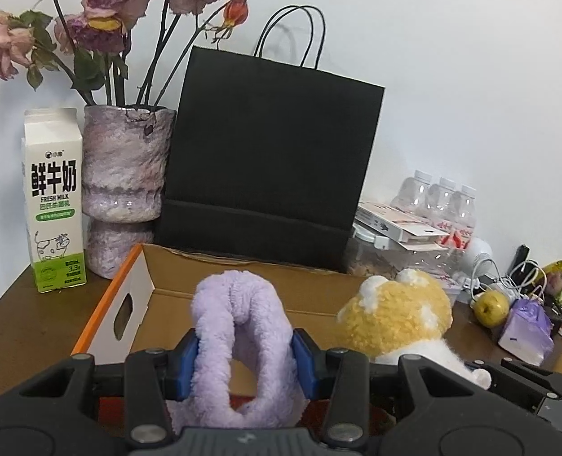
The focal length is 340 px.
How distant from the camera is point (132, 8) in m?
0.247

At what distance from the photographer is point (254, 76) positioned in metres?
0.379

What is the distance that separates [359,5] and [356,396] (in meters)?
0.570

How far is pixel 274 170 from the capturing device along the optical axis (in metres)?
0.418

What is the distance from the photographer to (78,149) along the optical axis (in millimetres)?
332

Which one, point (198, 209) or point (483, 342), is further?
point (483, 342)

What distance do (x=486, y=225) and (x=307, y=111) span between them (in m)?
0.508

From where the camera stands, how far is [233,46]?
448 millimetres

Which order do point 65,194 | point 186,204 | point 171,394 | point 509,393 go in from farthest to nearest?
point 186,204 > point 65,194 > point 509,393 > point 171,394

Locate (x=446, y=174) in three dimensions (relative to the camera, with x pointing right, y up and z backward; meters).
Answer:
(0.320, 0.106, -0.586)

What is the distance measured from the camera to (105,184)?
0.361 meters

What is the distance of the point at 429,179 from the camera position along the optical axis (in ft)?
1.796

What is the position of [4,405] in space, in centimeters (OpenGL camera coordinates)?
(-6.2, -3.9, -4.8)

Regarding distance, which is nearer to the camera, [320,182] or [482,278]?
[320,182]

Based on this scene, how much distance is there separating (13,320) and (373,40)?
25.77 inches

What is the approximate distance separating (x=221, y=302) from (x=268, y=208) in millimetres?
295

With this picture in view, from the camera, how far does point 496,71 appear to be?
0.524 meters

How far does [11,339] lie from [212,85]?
0.376 meters

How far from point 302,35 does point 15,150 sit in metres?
0.508

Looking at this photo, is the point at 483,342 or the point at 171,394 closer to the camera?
the point at 171,394

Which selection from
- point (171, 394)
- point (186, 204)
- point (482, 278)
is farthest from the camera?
point (482, 278)

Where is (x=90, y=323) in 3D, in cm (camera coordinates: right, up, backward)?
(-15.4, -7.7, -23.3)

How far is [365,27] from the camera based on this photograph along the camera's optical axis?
0.469 metres
